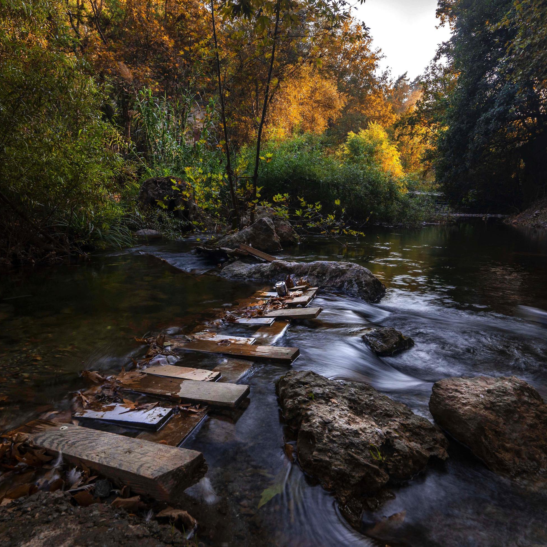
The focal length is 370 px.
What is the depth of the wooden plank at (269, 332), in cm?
390.4
